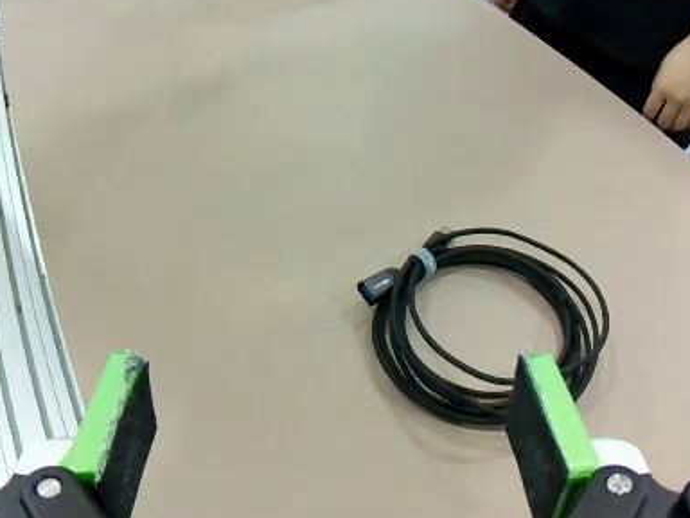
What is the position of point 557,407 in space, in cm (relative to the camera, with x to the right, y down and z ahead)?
(3.9, 2.8, 11.4)

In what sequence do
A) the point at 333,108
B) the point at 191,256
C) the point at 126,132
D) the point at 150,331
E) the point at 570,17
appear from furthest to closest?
the point at 570,17
the point at 333,108
the point at 126,132
the point at 191,256
the point at 150,331

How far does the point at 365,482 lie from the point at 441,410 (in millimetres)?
64

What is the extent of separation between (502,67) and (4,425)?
2.026 feet

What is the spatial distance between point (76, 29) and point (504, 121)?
1.602 feet

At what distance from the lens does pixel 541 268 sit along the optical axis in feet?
1.528

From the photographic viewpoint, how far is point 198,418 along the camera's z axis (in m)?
0.375

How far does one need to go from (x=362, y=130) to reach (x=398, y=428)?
294mm

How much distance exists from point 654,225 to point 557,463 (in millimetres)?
485

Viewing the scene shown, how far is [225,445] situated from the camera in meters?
0.365

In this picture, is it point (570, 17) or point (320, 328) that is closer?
point (320, 328)

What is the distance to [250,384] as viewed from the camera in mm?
395

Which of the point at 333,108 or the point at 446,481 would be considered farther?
the point at 333,108

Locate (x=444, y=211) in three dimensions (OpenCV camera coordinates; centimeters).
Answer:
(8.0, -3.7, 51.4)

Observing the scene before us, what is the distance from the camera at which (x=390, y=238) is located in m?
0.491

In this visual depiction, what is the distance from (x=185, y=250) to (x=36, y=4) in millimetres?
488

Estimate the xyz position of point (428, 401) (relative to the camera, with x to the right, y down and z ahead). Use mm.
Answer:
(51, 87, 386)

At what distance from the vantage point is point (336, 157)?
1.802 feet

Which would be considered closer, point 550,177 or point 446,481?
point 446,481

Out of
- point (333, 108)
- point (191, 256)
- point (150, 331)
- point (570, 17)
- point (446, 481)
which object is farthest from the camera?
point (570, 17)

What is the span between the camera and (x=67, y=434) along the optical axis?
0.507 meters

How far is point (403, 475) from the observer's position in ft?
1.188

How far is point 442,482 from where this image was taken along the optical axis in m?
0.360
